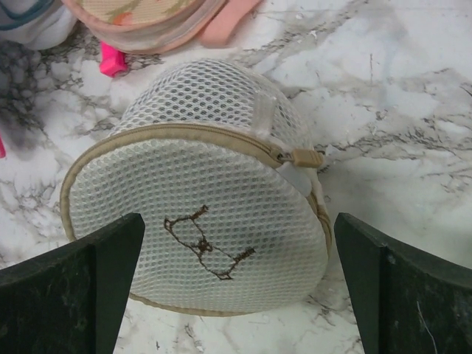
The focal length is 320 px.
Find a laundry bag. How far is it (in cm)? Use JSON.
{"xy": [204, 162], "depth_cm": 15.6}
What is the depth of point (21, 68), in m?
0.43
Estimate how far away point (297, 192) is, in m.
0.16
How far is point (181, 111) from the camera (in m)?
0.17
